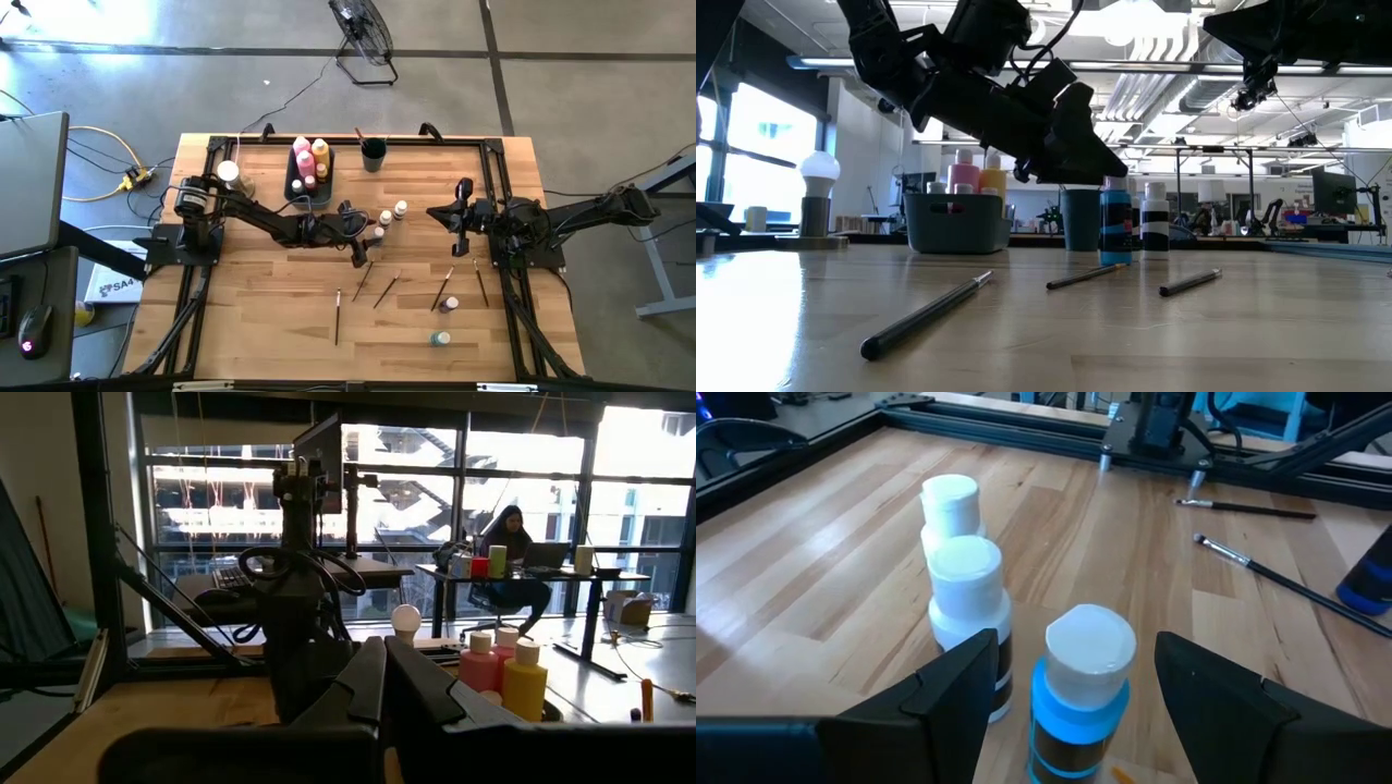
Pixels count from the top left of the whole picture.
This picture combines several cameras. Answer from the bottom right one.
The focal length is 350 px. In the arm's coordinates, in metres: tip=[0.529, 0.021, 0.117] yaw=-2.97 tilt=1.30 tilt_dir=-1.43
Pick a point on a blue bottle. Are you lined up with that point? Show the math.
Blue bottle: pixel (1079, 692)
Going straight down, the gripper lands at: (1078, 651)
Offset right in the image ≈ 0.000 m
Offset up in the image ≈ -0.012 m
Image right, in the arm's axes = (cos(yaw), sin(yaw)) = (cos(-2.97), sin(-2.97)) = (-0.985, -0.171)
Image up, in the arm's axes = (-sin(yaw), cos(yaw)) = (0.171, -0.985)
Move = offset right · image right + offset up · image up = 0.000 · (-0.985, -0.171) + (-0.012) · (0.171, -0.985) = (-0.002, 0.012) m
Goal = tip + move = (0.529, 0.021) + (-0.002, 0.012) = (0.527, 0.033) m
Distance to move = √((-0.002)² + 0.012²) = 0.012 m
Lined up (within 0.02 m)? 0.012 < 0.02, so yes
